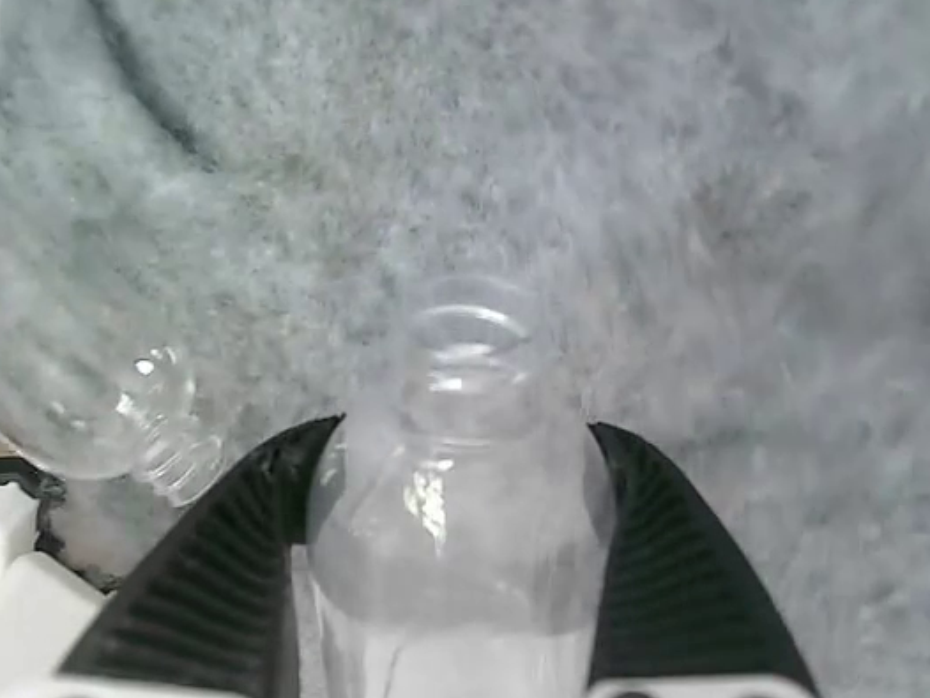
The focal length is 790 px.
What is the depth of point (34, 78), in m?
0.170
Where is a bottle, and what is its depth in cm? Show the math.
Pixel: (464, 500)
Edges: (310, 508), (614, 508)
Span in the image = 614 - 310 = 304 px
Real span: about 4.3 cm
Distance from the camera = focal length * real span / span in the image = 790 * 4.3 / 304 = 11.2 cm
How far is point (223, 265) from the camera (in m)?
0.185
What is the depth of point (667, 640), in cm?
8.6
